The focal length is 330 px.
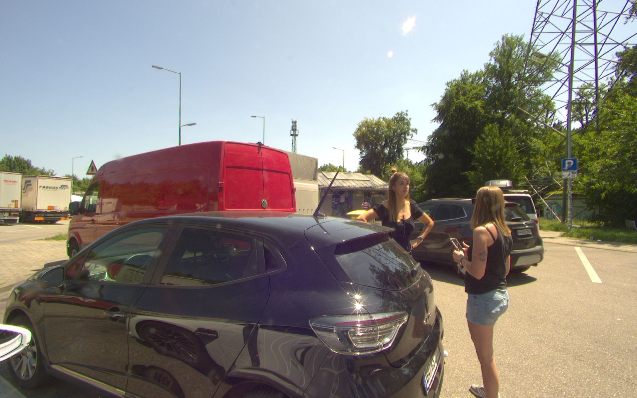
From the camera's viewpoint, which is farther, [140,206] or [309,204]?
[309,204]

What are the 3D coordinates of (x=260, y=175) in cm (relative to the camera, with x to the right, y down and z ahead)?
(-99, -48, 552)

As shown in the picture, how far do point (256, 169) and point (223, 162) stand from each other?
24.7 inches

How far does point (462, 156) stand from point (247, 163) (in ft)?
168

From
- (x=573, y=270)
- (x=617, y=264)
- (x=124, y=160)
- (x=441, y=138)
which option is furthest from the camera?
(x=441, y=138)

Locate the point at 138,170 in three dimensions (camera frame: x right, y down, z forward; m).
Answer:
(-3.53, -0.65, 6.36)

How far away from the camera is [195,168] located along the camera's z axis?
5.28 metres

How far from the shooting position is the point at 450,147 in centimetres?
4916

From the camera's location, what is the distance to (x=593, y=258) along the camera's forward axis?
9495 mm

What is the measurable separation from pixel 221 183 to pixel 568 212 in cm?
4145

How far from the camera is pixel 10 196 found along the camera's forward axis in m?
25.0

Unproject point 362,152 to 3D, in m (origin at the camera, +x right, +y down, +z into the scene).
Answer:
(9.15, -10.73, 68.36)

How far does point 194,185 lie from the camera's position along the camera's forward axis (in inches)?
206

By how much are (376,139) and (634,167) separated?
169 feet

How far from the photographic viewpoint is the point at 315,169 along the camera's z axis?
9.54 meters

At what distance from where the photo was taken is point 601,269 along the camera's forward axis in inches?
306

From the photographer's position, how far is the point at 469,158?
53614 mm

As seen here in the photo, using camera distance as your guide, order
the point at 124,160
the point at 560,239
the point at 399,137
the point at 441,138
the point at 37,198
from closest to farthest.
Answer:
the point at 124,160
the point at 560,239
the point at 37,198
the point at 441,138
the point at 399,137

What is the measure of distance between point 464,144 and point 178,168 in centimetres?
5060

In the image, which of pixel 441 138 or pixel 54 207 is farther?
pixel 441 138

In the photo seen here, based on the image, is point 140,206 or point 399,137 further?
point 399,137

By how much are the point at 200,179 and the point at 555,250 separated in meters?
11.7

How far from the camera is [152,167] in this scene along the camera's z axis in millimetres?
6094
